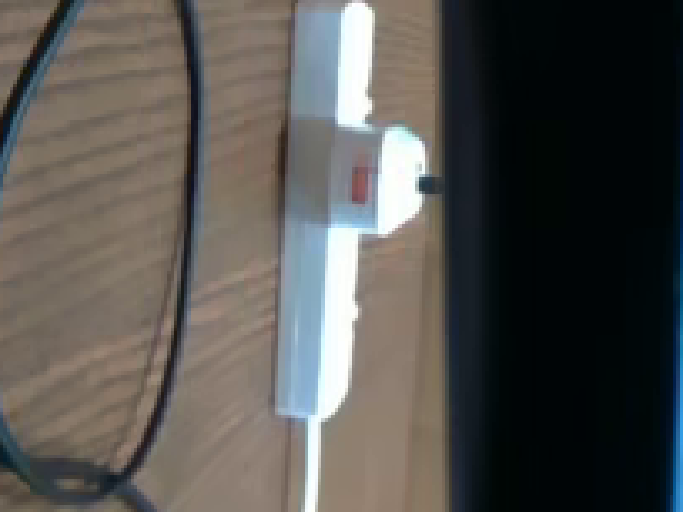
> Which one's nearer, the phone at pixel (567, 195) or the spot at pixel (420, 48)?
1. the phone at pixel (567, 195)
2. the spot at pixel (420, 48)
1
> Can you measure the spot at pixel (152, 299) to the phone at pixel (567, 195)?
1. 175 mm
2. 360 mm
2
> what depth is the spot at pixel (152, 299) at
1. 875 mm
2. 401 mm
2
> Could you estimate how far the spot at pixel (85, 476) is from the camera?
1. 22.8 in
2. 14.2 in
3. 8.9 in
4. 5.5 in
2
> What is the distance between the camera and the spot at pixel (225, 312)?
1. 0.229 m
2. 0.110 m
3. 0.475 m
3
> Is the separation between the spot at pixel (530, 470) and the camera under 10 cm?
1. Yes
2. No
1
